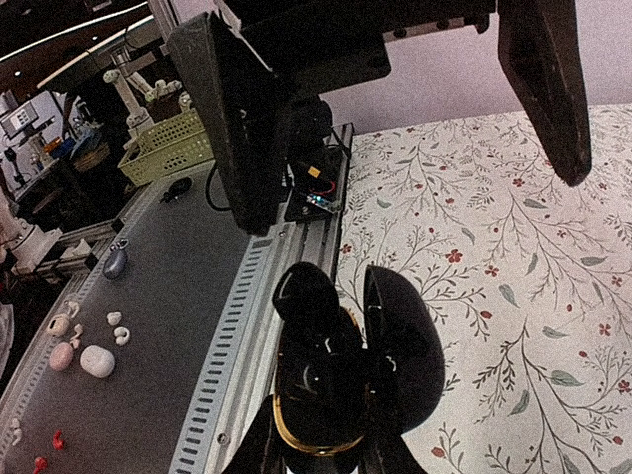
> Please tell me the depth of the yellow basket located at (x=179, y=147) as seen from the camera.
76.6 cm.
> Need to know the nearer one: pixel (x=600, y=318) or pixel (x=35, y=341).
Pixel (x=600, y=318).
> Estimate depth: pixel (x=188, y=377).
32.2 cm.
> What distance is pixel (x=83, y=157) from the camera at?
249.5 cm.
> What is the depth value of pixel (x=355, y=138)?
62.5 cm.
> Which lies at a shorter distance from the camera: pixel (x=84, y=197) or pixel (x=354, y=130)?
Pixel (x=354, y=130).
